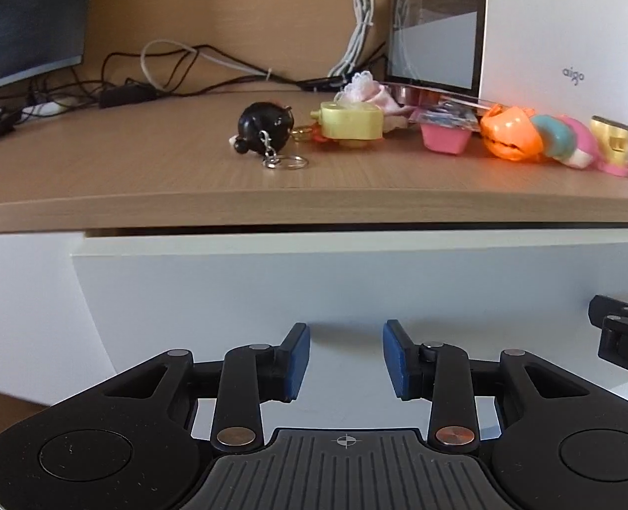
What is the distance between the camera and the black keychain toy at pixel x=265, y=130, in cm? 19.6 cm or so.
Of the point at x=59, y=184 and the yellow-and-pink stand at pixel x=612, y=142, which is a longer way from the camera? The yellow-and-pink stand at pixel x=612, y=142, it's more distant.
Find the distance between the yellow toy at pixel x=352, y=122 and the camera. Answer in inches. Roughly 8.4 in from the viewpoint.
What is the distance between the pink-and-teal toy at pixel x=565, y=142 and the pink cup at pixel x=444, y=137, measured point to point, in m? I'd say 0.087 m.
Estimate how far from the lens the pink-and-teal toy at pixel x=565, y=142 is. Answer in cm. Estimated at 20.4 cm.
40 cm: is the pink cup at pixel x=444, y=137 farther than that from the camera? No.
